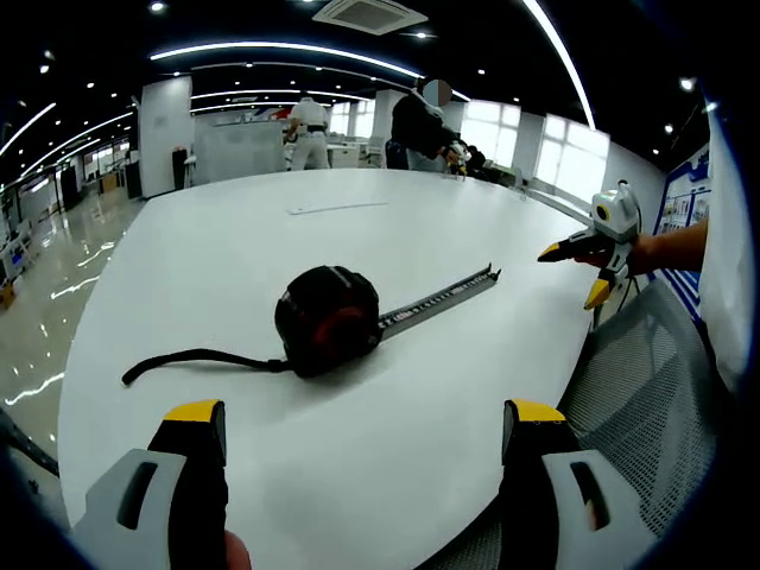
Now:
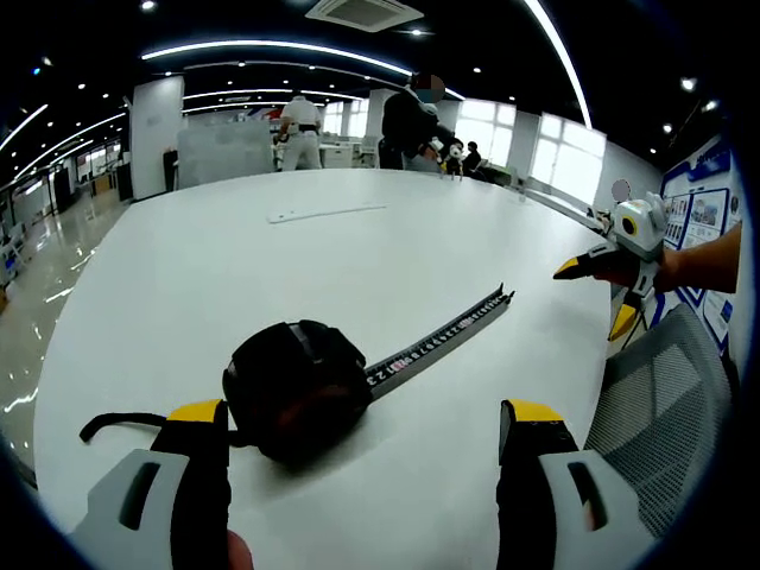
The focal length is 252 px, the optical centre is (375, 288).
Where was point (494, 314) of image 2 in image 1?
[482, 286]
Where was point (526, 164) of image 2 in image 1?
[531, 165]
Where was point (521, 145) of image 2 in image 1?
[526, 146]
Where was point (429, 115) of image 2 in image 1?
[434, 118]
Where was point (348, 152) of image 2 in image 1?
[355, 152]
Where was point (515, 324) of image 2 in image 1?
[501, 296]
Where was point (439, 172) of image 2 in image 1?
[443, 172]
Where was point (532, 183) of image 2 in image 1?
[536, 183]
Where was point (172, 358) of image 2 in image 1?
[215, 314]
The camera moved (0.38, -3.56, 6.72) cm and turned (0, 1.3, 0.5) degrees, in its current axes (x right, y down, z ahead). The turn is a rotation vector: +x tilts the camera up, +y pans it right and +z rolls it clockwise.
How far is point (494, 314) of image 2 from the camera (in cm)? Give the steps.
In image 1: (482, 286)
Lens distortion: too large to triangulate
Estimated depth ~ 28.9 cm
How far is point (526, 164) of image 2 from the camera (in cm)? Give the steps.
In image 1: (531, 165)
Lens distortion: too large to triangulate
Estimated depth ~ 396.6 cm
